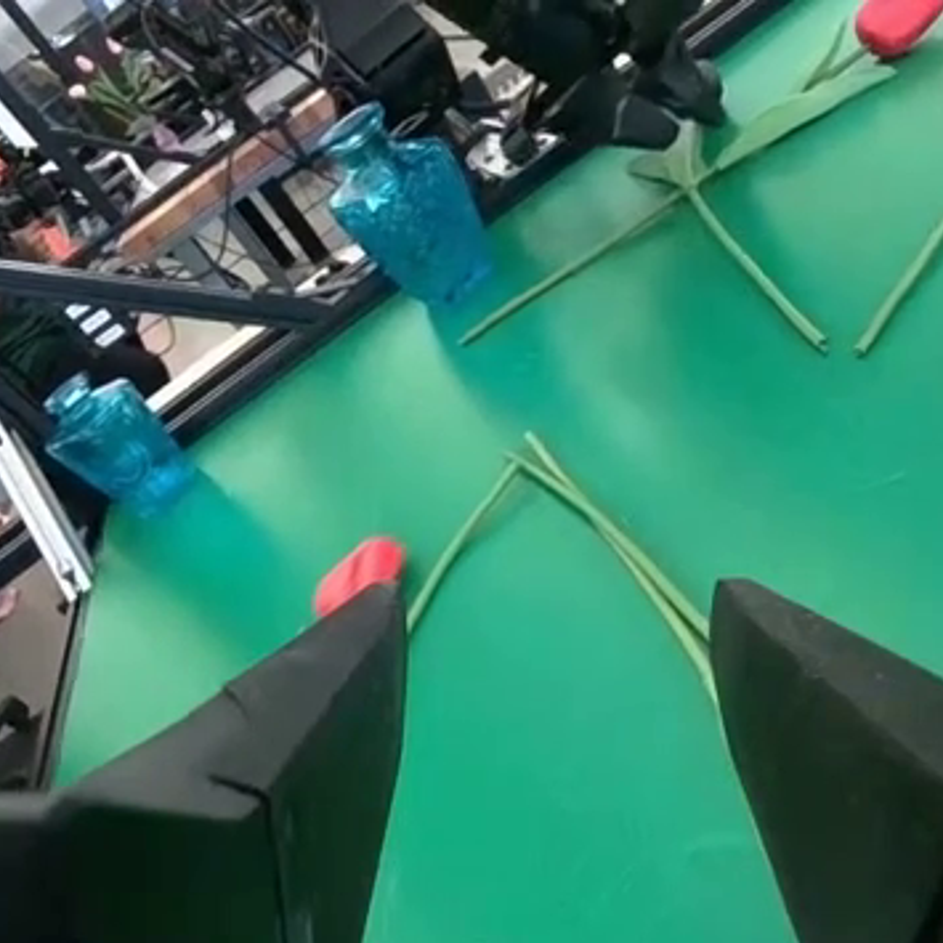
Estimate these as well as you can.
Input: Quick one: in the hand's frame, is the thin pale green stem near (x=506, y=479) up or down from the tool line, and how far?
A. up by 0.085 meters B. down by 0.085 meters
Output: B
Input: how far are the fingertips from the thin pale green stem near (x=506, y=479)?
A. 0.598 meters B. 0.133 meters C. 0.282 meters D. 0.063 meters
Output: C
